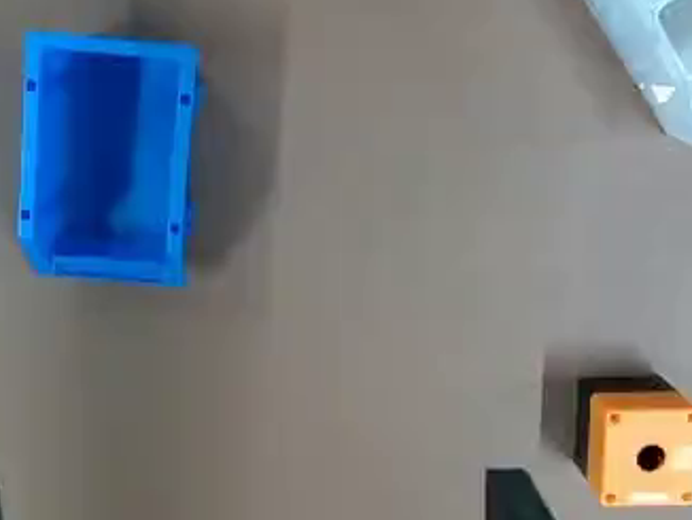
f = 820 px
Question: Please tell me the depth of the surface at (x=499, y=68) as seen from the camera.
Answer: 61.6 centimetres

Question: What's the z-distance of the surface at (x=419, y=289) from the camera?
Answer: 65.7 centimetres

Question: Tell me which of the surface at (x=631, y=37) and the surface at (x=402, y=334) is more distant from the lens.
Answer: the surface at (x=402, y=334)

Question: Can you tell how far the surface at (x=274, y=359) is from the camera?
Answer: 66.5 centimetres

Question: So how far away from us is the surface at (x=194, y=417) in this picture?
Answer: 67.4 centimetres

Question: Judging from the image, how far is the surface at (x=402, y=334) from the surface at (x=419, y=289)?
Answer: 3.9 centimetres

Question: Camera distance of the surface at (x=136, y=461)?
Answer: 68.1 centimetres

